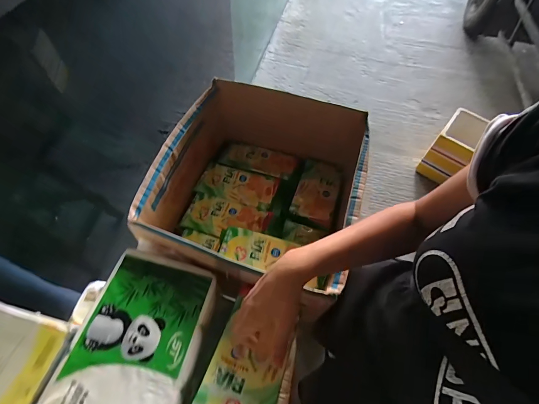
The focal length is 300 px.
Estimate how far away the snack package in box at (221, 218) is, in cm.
72.3
